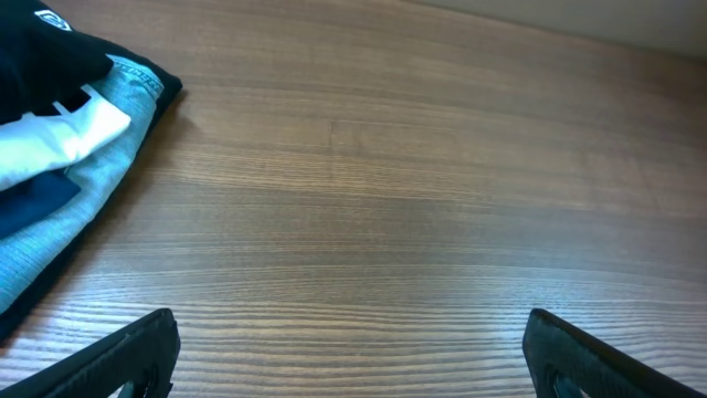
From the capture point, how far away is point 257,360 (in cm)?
30.1

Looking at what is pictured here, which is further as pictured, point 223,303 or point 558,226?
point 558,226

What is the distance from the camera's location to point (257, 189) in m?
0.375

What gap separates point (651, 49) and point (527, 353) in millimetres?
905

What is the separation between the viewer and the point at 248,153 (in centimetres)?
39.2

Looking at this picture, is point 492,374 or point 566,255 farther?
point 566,255

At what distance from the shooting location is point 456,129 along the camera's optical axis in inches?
19.08

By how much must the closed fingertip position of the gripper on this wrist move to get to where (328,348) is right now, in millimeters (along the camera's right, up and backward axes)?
(-22, -99, -223)

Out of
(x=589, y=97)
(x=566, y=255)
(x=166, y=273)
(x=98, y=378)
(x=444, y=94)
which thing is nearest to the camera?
(x=98, y=378)

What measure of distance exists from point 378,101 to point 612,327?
15.15 inches

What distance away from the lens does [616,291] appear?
0.424 meters

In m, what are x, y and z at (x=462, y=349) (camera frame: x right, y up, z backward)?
(0.105, -0.145, -0.347)

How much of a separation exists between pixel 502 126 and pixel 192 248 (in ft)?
1.408

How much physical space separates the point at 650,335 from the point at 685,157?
0.351 m

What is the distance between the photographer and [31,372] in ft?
0.861

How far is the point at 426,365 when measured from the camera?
332mm

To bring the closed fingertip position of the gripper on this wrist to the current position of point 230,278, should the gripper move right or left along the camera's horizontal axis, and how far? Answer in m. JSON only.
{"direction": "left", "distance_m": 0.113}

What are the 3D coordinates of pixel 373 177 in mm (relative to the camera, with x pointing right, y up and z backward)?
(22, 26, -416)

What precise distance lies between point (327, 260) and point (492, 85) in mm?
385

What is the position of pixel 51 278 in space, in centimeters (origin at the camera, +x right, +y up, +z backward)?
(-24.7, -6.3, -28.9)

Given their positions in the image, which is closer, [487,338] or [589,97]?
[487,338]

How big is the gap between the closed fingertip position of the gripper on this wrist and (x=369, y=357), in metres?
0.253

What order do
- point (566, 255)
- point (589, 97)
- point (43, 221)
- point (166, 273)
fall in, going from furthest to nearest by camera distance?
point (589, 97)
point (566, 255)
point (166, 273)
point (43, 221)

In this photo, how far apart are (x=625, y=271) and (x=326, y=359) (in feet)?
1.269

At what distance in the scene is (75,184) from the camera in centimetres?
27.8

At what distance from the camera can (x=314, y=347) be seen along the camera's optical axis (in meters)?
0.316

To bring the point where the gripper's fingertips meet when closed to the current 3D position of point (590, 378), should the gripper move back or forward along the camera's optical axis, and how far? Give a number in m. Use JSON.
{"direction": "back", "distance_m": 0.025}
